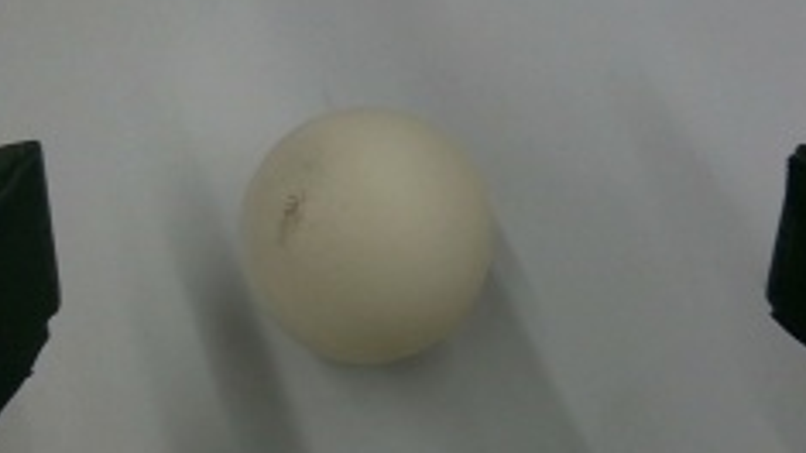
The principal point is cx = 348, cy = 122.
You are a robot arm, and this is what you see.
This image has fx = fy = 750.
Q: xyz of the smooth round cream ball relative to the camera, in centimeters, axes x right, y down, z forward.
A: [0.3, 1.2, 10.0]
